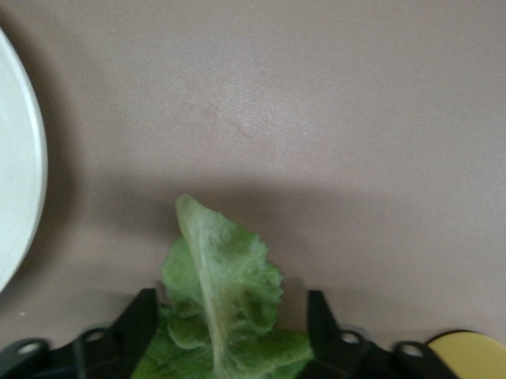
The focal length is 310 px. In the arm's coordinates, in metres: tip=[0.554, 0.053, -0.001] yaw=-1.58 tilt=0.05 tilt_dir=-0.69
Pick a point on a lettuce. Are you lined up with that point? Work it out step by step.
Lettuce: at (221, 292)
Where the gripper would land: (234, 302)
Gap right in the image ≈ -0.005 m
Gap up in the image ≈ 0.013 m
Image right, in the arm's axes = (cos(yaw), sin(yaw)) = (cos(-1.58), sin(-1.58)) = (-0.009, -1.000)
Image up, in the arm's axes = (-sin(yaw), cos(yaw)) = (1.000, -0.009)
Move = gap right × image right + gap up × image up = -0.005 × (-0.009, -1.000) + 0.013 × (1.000, -0.009) = (0.013, 0.005) m
New position = tip + move = (0.554, 0.053) + (0.013, 0.005) = (0.567, 0.058) m
Length of the move = √(0.013² + 0.005²) = 0.014 m
Lined up (within 0.02 m)? 0.014 < 0.02, so yes
